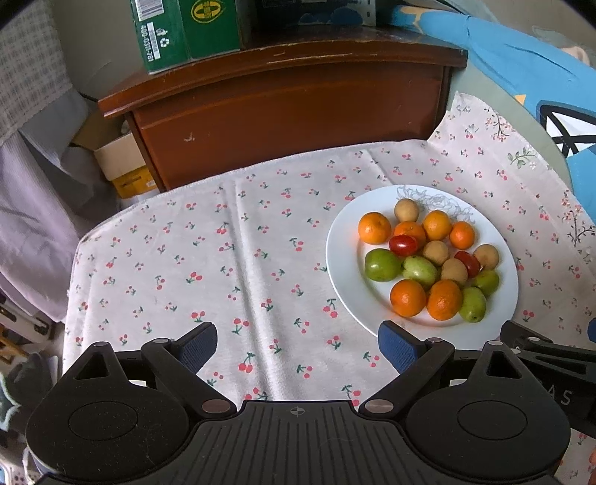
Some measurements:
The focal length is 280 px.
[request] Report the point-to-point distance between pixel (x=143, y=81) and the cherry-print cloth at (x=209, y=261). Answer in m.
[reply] Around 0.218 m, point to point.
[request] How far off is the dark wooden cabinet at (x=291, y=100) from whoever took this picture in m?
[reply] Maybe 0.303 m.
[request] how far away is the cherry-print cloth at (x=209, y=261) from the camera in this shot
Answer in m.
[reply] About 0.278 m from the camera.
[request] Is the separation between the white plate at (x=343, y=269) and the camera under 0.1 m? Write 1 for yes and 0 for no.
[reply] 0
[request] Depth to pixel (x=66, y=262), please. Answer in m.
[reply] 0.418 m.
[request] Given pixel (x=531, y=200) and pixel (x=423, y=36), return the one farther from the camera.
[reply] Looks like pixel (x=423, y=36).
